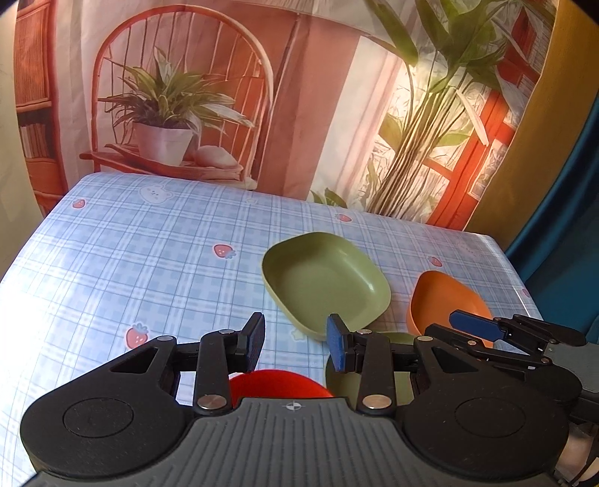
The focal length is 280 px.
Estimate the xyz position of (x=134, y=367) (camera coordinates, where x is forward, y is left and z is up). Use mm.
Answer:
(73, 50, -37)

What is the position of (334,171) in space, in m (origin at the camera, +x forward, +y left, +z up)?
(0.555, -0.082, 0.162)

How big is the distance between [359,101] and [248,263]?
0.35 metres

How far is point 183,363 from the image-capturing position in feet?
0.28

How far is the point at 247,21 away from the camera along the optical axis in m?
0.35

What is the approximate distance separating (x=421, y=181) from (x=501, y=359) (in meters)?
0.48

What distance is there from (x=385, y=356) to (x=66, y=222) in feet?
1.49

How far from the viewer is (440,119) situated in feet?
1.46

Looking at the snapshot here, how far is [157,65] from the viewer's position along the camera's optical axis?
0.39 m

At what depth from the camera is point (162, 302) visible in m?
0.28

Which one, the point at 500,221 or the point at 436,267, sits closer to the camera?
the point at 436,267

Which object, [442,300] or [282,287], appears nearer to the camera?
[282,287]

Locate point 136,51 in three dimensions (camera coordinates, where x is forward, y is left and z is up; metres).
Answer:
(0.371, 0.301, 0.382)

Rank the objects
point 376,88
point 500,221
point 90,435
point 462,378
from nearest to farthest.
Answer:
point 90,435 < point 462,378 < point 376,88 < point 500,221

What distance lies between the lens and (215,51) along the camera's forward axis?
385mm

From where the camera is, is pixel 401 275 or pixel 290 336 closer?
pixel 290 336

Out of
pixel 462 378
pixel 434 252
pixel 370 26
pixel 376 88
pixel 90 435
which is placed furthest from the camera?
pixel 434 252

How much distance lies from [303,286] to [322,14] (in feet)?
1.43

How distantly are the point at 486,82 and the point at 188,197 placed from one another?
0.60m

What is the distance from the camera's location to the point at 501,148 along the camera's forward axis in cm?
45.5

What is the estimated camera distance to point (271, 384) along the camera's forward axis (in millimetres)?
203

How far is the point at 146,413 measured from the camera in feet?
0.16

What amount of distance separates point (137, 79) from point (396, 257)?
589 millimetres
